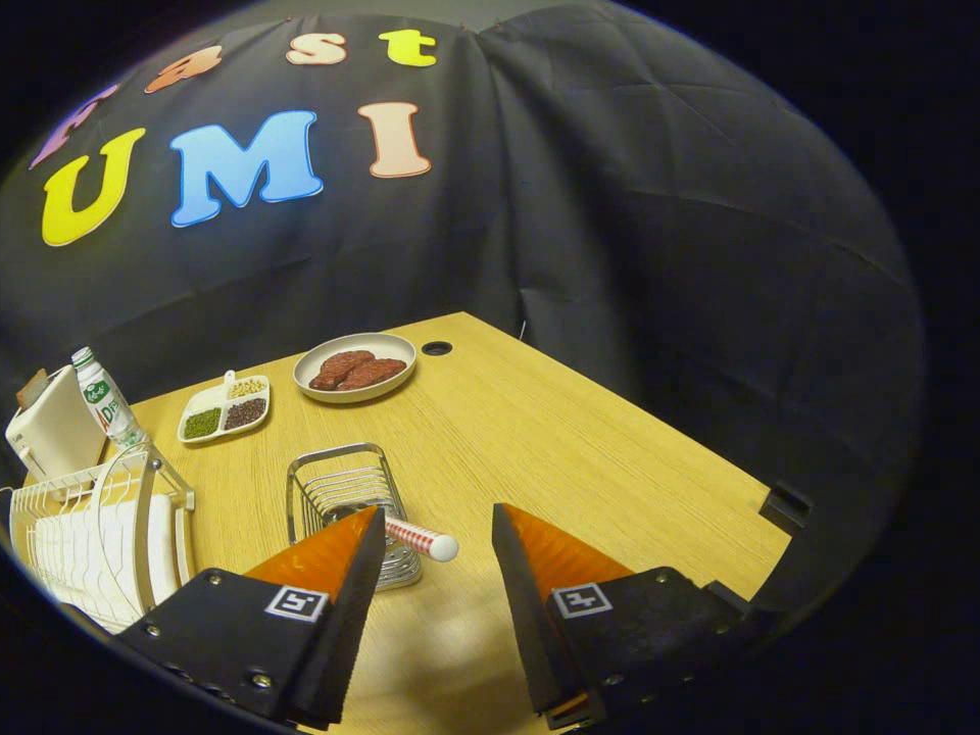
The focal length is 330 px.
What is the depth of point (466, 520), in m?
0.258
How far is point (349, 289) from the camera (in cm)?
74.6
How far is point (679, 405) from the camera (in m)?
0.636
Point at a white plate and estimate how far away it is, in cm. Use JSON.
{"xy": [390, 348], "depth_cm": 56.7}
